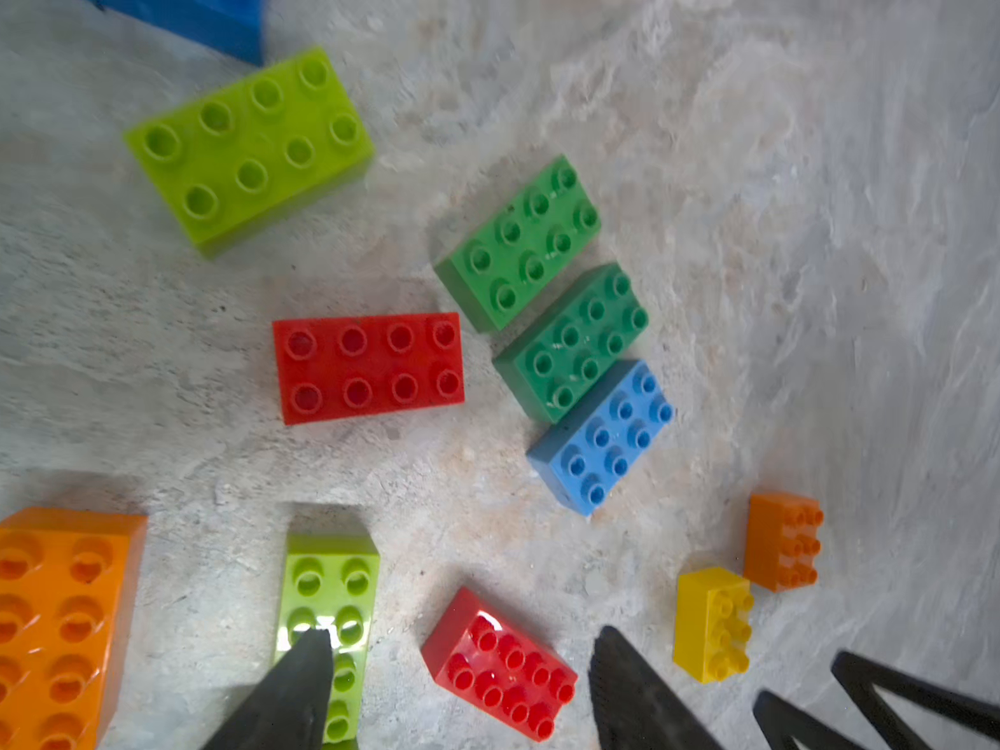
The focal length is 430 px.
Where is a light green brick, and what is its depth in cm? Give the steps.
Location: (243, 154)
Edge pixels: (162, 196), (348, 97)
Size in pixels = √((348 − 162)² + (196 − 97)²) = 211 px
True size ≈ 6.0 cm
Distance from the camera = focal length × true size / size in pixels = 430 × 6.0 / 211 = 12.2 cm
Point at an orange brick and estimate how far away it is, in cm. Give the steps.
Location: (786, 518)
Edge pixels: (747, 539), (820, 546)
Size in pixels = √((820 − 747)² + (546 − 539)²) = 73 px
True size ≈ 4.0 cm
Distance from the camera = focal length × true size / size in pixels = 430 × 4.0 / 73 = 23.6 cm
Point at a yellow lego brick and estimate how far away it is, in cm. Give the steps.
Location: (714, 592)
Edge pixels: (675, 622), (750, 628)
Size in pixels = √((750 − 675)² + (628 − 622)²) = 75 px
True size ≈ 3.7 cm
Distance from the camera = focal length × true size / size in pixels = 430 × 3.7 / 75 = 21.2 cm
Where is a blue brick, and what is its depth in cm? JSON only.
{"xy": [587, 451], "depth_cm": 17.7}
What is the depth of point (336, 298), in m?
0.154
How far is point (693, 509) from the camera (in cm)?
22.8
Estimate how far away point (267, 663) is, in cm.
15.4
